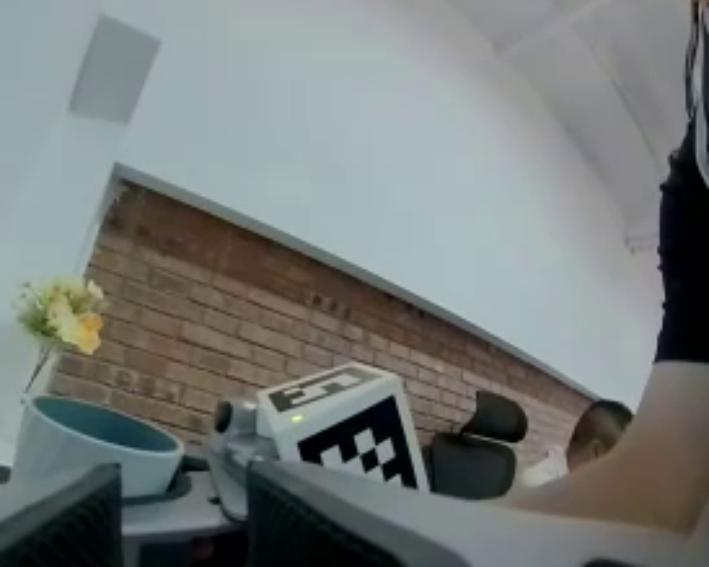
Operator: How far is the point at (438, 397) from me, looking through this camera?
Robot: 5.2 ft
Operator: Find the distance between the point at (265, 327) and the camera.
Robot: 3.6 ft
Operator: Please determine whether the point at (479, 314) is closer to the camera than the point at (373, 122).
Robot: Nope
Operator: What's the depth of the point at (386, 327) in this frame?
Robot: 4.6 ft
Operator: Is the point at (187, 231) less than 6 ft away from where the picture was taken?
Robot: Yep
